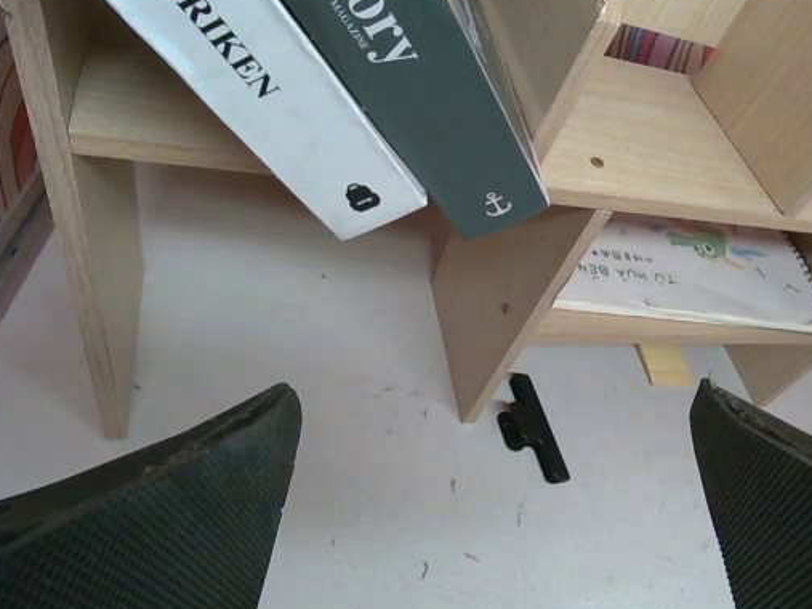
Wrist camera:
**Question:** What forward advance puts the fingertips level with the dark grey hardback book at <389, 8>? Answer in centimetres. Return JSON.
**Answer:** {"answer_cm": 9.8}

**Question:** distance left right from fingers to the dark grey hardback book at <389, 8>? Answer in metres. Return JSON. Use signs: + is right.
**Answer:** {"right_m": -0.029}

